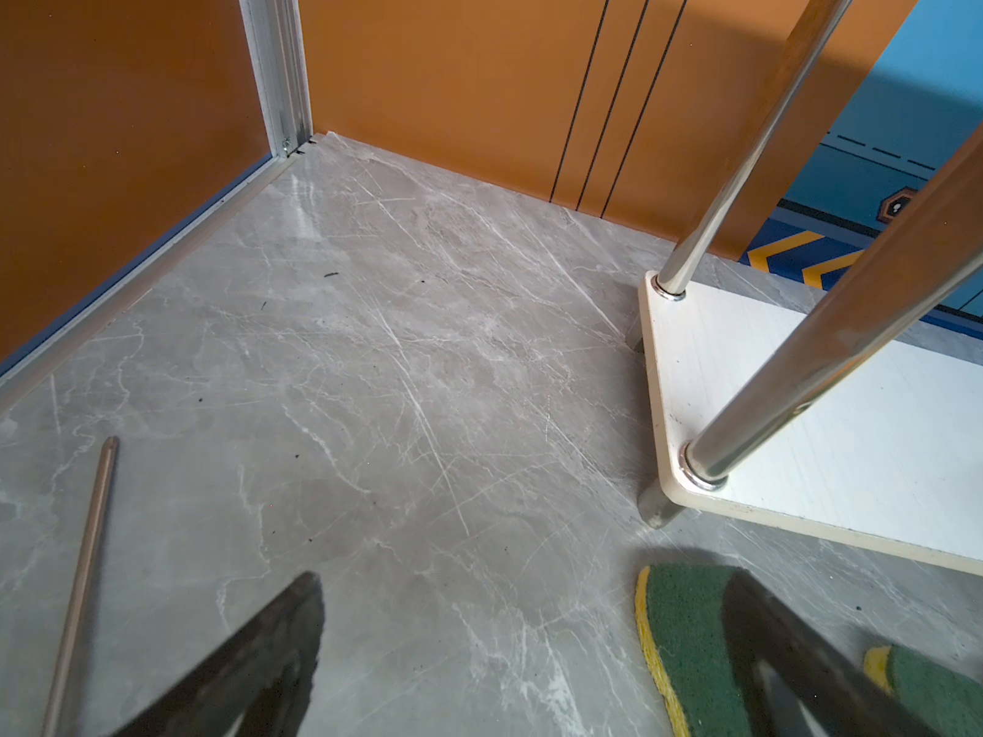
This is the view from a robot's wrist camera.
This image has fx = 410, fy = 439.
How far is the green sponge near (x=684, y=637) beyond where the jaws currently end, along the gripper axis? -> The axial distance from the jaws to the green sponge near (x=684, y=637) is 75 millimetres.
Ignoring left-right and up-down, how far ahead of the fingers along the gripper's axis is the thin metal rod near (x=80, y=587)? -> In the gripper's forward direction, the gap from the tips to the thin metal rod near (x=80, y=587) measures 72 millimetres.
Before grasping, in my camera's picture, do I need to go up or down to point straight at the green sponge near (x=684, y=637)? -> To face the green sponge near (x=684, y=637) head-on, the arm should shift in its camera frame down.
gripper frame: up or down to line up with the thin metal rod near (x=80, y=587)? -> In gripper coordinates, the vertical direction toward the thin metal rod near (x=80, y=587) is down.
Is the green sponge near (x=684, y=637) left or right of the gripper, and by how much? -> The left/right gap between the gripper fingers and the green sponge near (x=684, y=637) measures 88 millimetres to the right.
